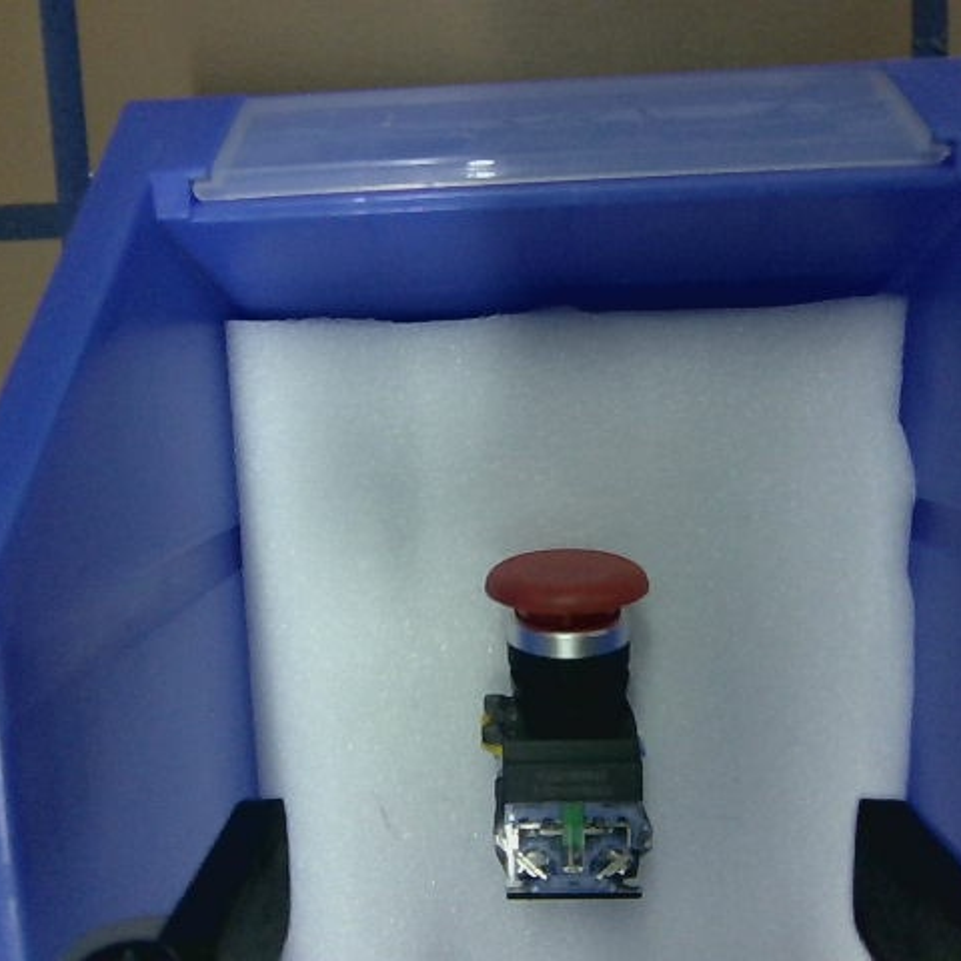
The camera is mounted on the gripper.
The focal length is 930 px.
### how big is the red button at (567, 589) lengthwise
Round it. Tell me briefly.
Looks like 4cm.

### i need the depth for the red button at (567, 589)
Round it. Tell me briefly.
The camera is 21cm from the red button at (567, 589).

